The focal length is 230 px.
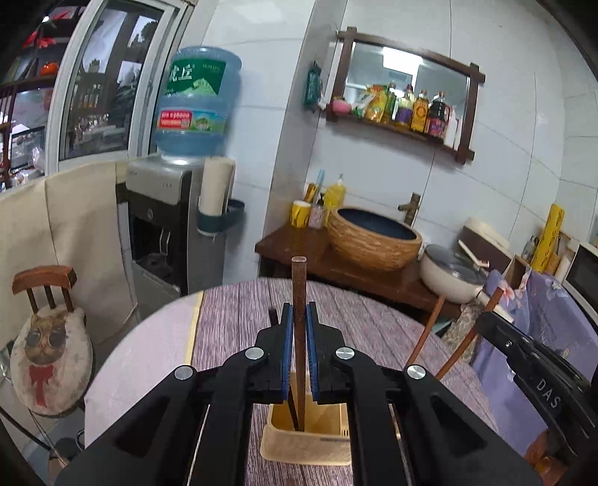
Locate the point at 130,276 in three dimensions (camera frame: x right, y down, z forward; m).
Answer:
(-0.740, 0.113, 0.797)

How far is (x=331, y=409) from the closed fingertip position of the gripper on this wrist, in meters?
0.17

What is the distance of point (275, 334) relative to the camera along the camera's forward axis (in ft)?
0.30

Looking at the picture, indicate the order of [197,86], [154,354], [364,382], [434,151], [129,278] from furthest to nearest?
[434,151] → [129,278] → [197,86] → [154,354] → [364,382]

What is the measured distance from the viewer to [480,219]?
90.4 cm

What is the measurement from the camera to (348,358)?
0.07m

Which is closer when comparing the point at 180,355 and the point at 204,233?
the point at 180,355

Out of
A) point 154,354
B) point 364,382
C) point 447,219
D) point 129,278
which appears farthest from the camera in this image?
point 447,219

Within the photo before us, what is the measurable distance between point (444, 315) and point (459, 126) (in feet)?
2.77

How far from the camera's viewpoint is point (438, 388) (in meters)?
0.05

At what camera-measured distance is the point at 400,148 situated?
3.070 ft

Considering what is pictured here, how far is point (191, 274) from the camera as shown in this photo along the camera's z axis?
75.8 centimetres

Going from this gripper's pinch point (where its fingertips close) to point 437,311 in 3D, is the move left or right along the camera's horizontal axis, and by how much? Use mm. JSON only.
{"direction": "right", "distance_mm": 148}

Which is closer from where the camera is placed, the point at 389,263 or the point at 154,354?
the point at 154,354

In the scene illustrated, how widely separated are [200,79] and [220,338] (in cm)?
70.4

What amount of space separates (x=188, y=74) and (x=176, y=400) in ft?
2.55

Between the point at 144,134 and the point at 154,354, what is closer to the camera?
the point at 154,354

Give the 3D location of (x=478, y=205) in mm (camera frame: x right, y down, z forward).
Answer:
(906, -229, 888)

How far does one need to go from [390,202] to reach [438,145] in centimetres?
37.6

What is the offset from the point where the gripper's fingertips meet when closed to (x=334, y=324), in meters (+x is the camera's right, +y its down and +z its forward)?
(0.080, 0.134, 0.373)

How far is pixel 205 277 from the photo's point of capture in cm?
85.4

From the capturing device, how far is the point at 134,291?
0.83m

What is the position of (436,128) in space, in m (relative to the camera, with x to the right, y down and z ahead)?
(0.584, -0.524, 0.746)

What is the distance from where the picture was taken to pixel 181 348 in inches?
13.58

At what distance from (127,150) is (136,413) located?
37.54 inches

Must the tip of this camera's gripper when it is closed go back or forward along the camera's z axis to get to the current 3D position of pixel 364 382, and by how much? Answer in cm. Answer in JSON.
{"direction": "back", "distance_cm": 7.2}

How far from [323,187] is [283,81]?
0.58m
